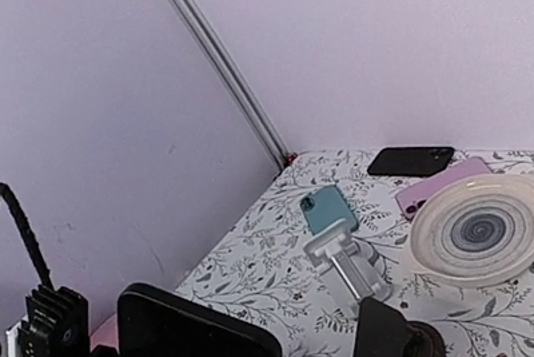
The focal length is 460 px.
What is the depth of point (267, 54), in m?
0.813
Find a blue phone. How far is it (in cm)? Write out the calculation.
Pixel: (323, 207)
Edge pixels: (307, 223), (348, 204)
Span in the image = √((348 − 307)² + (223 − 204)²) = 45 px
True span ≈ 7.4 cm
Distance = focal length × true span / span in the image = 460 × 7.4 / 45 = 75.6 cm
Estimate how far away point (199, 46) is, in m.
0.871
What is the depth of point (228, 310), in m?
0.688
